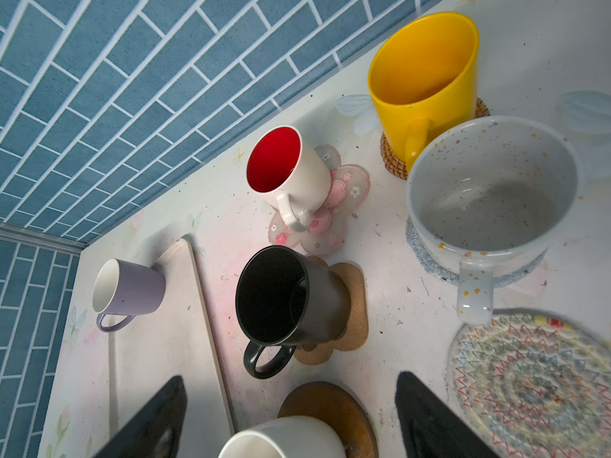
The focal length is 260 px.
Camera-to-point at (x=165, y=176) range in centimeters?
60 cm

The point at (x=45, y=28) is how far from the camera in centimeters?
33 cm

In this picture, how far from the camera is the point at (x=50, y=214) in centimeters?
65 cm

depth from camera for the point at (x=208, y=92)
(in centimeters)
45 cm

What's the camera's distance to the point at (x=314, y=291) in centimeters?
22 cm

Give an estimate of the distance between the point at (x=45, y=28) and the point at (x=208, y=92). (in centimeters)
22 cm

